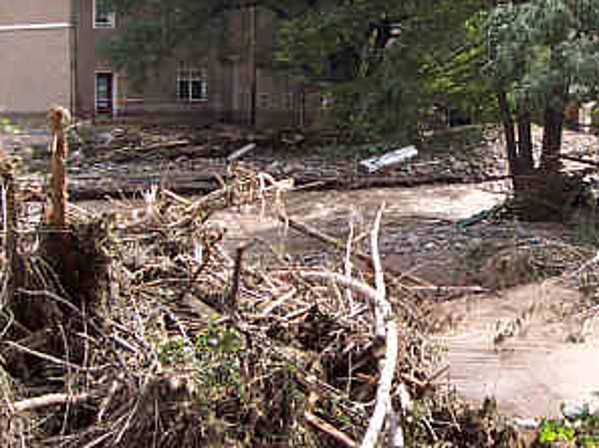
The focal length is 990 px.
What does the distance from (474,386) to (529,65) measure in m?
8.73

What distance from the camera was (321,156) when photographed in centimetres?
2858

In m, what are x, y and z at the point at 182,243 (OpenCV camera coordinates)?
(-0.74, 0.12, 6.50)

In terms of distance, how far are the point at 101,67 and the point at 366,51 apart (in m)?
11.0

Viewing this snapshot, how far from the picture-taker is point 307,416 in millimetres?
5677

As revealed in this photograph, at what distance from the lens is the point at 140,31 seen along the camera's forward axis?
3095 centimetres

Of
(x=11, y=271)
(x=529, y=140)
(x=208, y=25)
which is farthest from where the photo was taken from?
(x=208, y=25)

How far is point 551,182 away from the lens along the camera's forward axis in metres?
18.2

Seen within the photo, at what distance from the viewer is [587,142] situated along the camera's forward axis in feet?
93.7

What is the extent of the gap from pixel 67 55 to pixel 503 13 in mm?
22177

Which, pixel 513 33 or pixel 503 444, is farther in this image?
pixel 513 33

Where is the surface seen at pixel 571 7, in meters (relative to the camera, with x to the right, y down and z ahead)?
(4.55, -3.63, 16.19)

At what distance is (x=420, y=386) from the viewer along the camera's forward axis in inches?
255

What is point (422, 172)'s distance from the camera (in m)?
26.5

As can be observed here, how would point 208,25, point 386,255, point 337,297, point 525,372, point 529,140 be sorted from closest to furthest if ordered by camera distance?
point 337,297, point 525,372, point 386,255, point 529,140, point 208,25

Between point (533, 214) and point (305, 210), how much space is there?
17.2 feet

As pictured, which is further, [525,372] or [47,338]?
[525,372]

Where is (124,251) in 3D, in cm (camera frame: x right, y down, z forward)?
(-101, 16, 593)

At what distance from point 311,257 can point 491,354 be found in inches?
202

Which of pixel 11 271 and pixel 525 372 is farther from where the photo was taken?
pixel 525 372

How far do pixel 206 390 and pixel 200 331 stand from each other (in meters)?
0.66

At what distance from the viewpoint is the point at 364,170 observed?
83.3ft

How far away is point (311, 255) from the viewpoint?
14690 mm
